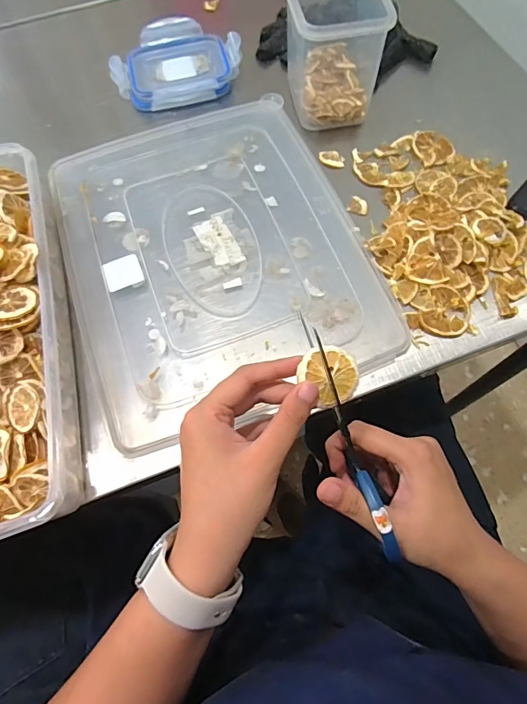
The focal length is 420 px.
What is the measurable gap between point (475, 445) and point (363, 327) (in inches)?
33.45

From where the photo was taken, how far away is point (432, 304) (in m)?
0.39

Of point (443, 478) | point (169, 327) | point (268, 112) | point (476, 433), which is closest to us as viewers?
point (443, 478)

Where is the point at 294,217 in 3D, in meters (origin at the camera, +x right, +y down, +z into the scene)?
(0.032, -0.140, 0.434)

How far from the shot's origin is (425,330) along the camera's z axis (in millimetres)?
387

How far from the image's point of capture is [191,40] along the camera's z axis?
0.53 meters

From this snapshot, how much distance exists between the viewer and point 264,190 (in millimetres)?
448

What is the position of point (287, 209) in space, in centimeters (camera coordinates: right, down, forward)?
(2.5, -14.9, 43.7)

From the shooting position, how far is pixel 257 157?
18.35 inches

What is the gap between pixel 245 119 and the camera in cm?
49.0

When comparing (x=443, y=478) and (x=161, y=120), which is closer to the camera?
(x=443, y=478)

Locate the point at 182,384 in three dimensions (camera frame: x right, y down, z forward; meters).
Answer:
(-0.072, 0.029, 0.376)

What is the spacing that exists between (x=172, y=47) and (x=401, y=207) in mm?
361

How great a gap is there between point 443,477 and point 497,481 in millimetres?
890

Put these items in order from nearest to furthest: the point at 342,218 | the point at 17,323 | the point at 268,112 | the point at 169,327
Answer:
the point at 17,323 → the point at 169,327 → the point at 342,218 → the point at 268,112

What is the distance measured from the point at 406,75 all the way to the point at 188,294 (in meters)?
0.43

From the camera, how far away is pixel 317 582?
0.44 metres

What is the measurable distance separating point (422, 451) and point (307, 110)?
0.40 m

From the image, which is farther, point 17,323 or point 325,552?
point 325,552

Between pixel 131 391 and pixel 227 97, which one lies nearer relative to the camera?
pixel 131 391

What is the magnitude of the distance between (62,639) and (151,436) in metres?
0.24

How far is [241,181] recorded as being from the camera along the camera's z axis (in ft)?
1.49

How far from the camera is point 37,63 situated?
1.80 metres
